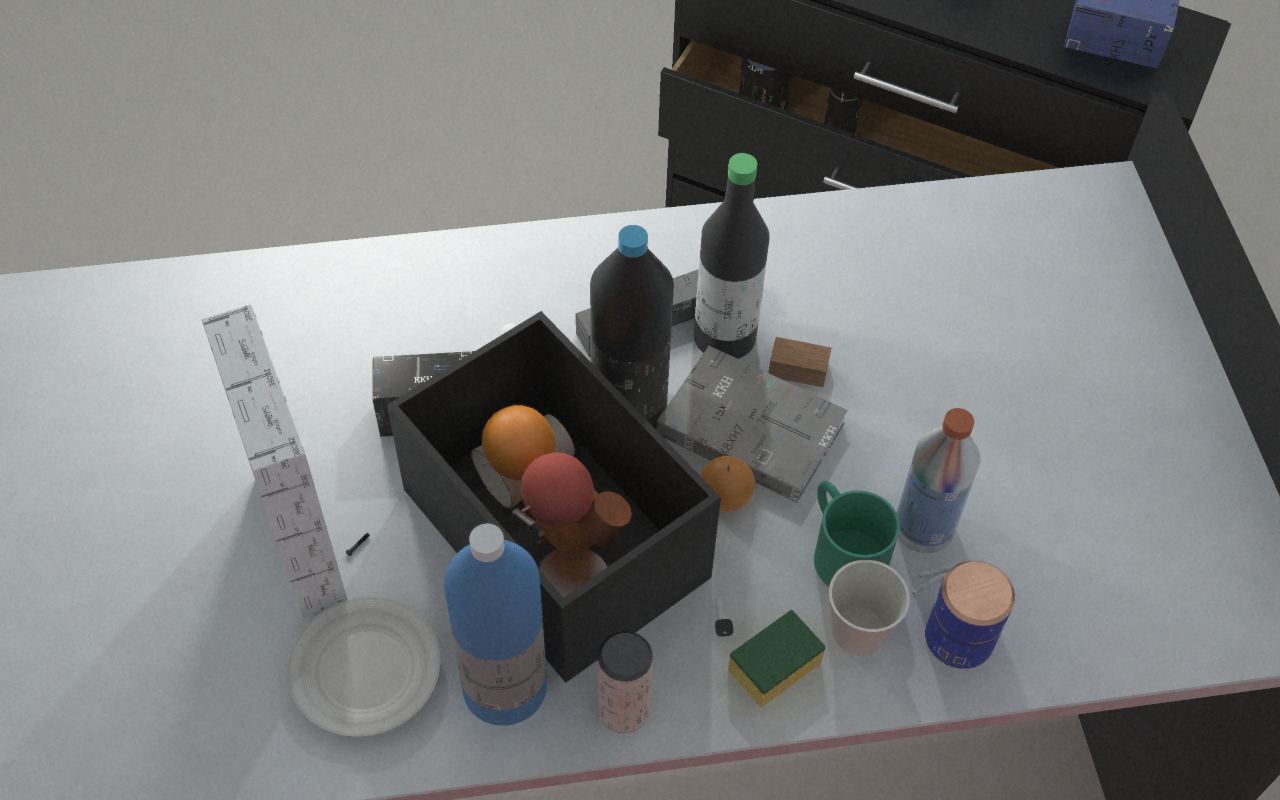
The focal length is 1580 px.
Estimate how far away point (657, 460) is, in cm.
164.8
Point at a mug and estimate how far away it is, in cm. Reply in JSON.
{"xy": [853, 530], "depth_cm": 175.7}
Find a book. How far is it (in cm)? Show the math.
Pixel: (752, 422)
Edges: (680, 387), (823, 457)
Span in the image = √((823 - 680)² + (457 - 387)²) = 159 px
Actual span ≈ 18.4 cm
Distance = focal length · actual span / span in the image = 1580 · 18.4 / 159 = 182.8 cm
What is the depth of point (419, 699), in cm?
162.3
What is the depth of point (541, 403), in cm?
183.6
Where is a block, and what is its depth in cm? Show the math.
Pixel: (799, 361)
Edges: (771, 356), (827, 367)
Span in the image = √((827 - 771)² + (367 - 356)²) = 57 px
Actual span ≈ 6.6 cm
Distance = focal length · actual span / span in the image = 1580 · 6.6 / 57 = 182.9 cm
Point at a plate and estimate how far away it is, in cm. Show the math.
Pixel: (363, 666)
Edges: (287, 667), (439, 667)
Span in the image = 439 - 287 = 152 px
Actual span ≈ 15.7 cm
Distance = focal length · actual span / span in the image = 1580 · 15.7 / 152 = 163.2 cm
